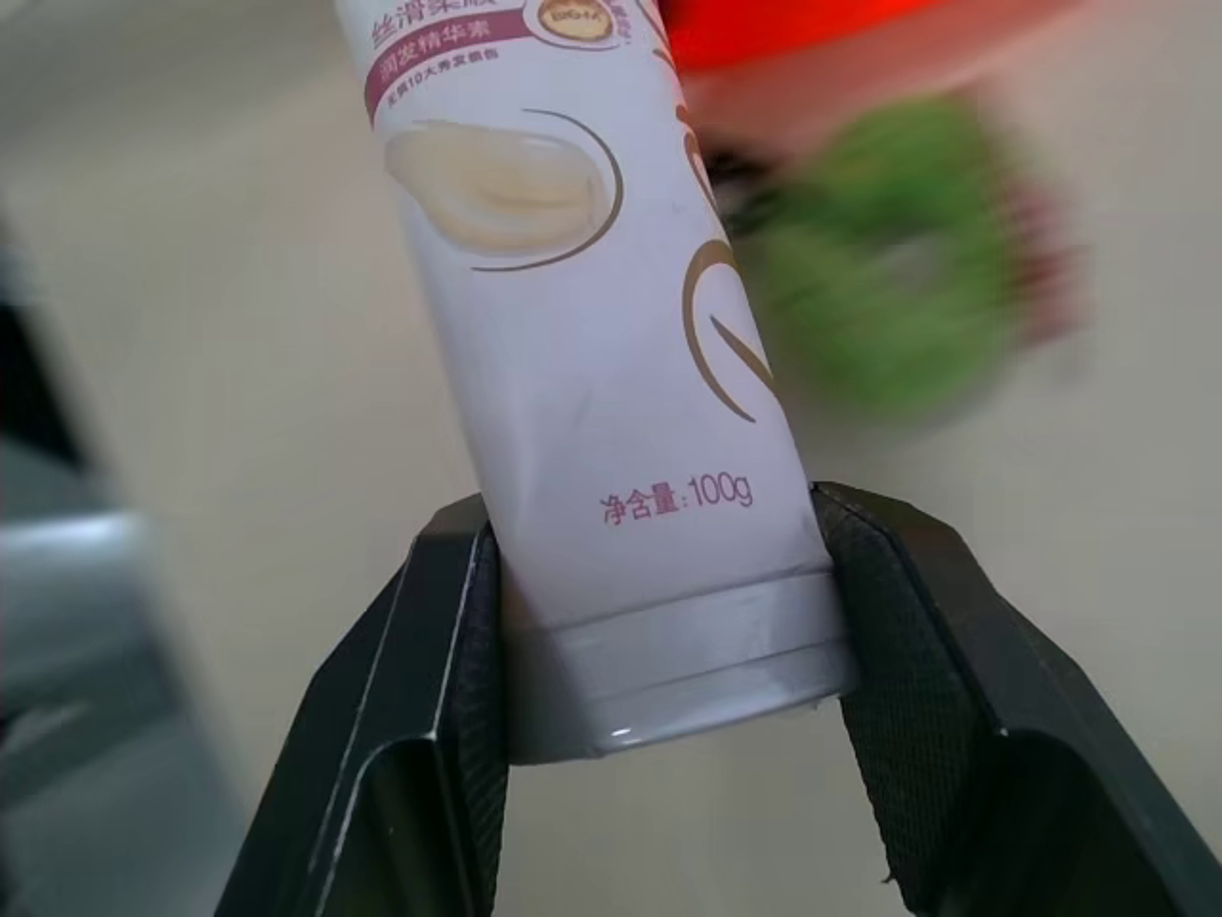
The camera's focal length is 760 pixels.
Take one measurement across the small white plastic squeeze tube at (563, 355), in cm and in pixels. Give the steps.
True size ≈ 3.8 cm
Edge pixels: (450, 382), (750, 313)
Size in pixels = √((750 − 450)² + (382 − 313)²) = 308 px
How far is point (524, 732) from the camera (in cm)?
7.7
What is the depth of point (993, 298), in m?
0.161
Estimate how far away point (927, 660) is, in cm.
6.4
